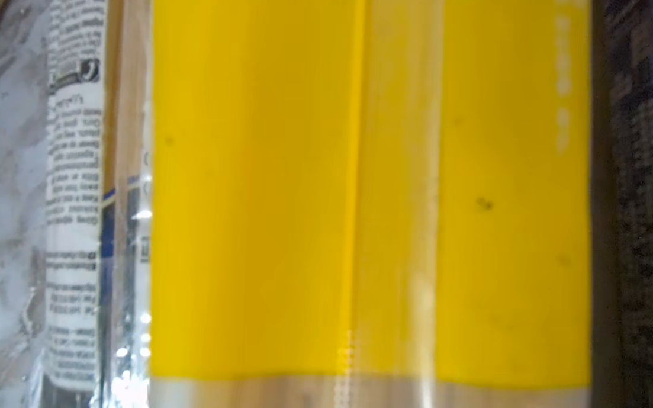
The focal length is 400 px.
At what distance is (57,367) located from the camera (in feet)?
0.41

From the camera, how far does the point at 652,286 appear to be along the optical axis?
80mm

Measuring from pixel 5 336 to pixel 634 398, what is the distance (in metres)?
0.22

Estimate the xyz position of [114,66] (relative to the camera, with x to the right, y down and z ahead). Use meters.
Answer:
(-0.060, -0.036, 0.127)

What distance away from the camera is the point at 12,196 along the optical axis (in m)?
0.18

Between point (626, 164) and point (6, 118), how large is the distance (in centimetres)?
22.7

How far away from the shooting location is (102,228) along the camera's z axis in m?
0.12

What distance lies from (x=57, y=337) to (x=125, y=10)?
0.301ft

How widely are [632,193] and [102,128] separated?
0.471ft

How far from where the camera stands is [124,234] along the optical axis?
12.0 cm

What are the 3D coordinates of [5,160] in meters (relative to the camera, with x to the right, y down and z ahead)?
(-0.130, -0.015, 0.183)

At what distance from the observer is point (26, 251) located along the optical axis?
0.565ft

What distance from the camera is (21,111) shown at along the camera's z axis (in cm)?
18.4

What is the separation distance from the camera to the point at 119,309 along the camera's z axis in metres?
0.12

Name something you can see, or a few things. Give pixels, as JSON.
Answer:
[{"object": "yellow-ended pack", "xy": [366, 200]}]
